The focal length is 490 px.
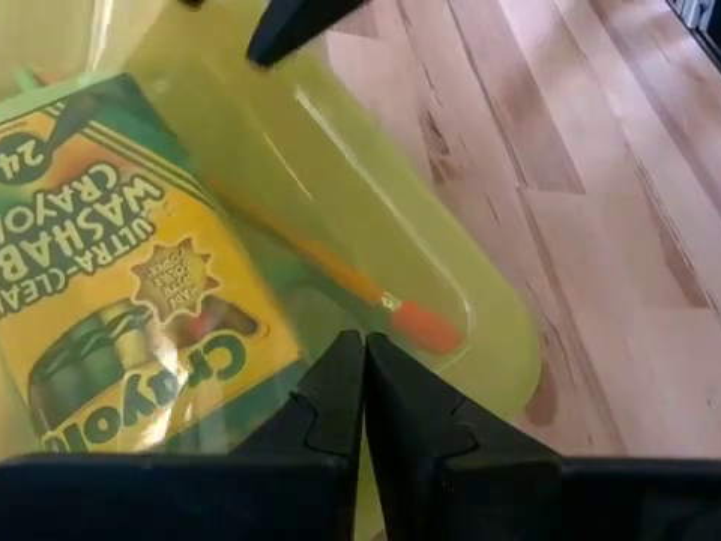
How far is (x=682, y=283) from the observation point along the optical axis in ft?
0.753

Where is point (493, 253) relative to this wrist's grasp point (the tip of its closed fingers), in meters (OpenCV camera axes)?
(0.053, -0.027, 0.097)

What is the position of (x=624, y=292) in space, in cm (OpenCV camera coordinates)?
(11.2, 0.9, 21.5)

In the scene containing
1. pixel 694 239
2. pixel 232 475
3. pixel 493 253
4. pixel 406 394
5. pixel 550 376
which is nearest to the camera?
pixel 232 475

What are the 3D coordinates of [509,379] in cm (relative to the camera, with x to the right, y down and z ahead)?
(5.1, 3.8, 17.1)

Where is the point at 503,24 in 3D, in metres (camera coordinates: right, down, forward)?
(0.087, -0.151, 0.306)

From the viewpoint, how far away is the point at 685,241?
24.6cm

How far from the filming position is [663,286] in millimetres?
224

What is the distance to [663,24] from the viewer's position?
363 millimetres

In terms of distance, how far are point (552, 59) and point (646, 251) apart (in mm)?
136

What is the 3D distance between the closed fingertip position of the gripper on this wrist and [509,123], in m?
0.189

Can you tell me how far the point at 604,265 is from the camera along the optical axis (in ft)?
0.723

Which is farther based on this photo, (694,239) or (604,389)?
(694,239)

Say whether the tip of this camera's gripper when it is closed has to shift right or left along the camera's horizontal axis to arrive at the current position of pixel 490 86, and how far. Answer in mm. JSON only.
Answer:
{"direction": "right", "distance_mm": 67}

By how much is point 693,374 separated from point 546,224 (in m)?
0.083

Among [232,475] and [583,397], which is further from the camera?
[583,397]

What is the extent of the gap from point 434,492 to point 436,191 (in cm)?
17.1

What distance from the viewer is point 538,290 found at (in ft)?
0.657

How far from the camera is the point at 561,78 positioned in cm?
29.1

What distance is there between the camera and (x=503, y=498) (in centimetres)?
4.4

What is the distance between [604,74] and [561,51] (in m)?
0.030

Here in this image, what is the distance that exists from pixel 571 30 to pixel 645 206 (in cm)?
14.3

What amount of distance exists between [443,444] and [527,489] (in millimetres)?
21

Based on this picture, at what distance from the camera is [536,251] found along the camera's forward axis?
214 millimetres

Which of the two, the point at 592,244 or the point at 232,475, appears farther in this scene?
the point at 592,244

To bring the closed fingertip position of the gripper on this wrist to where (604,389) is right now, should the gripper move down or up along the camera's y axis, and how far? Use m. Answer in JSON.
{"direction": "down", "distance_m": 0.024}

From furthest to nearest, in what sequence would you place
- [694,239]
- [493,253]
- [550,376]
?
1. [694,239]
2. [493,253]
3. [550,376]
